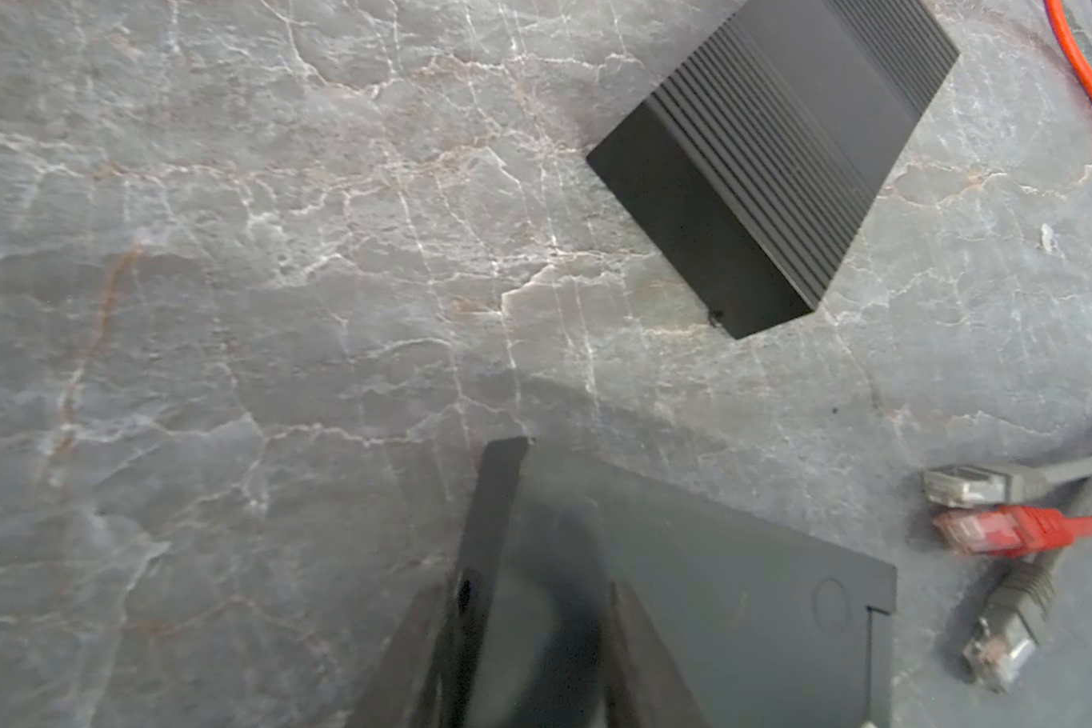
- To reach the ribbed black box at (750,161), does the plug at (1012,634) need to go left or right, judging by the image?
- left
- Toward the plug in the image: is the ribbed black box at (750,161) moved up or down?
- down
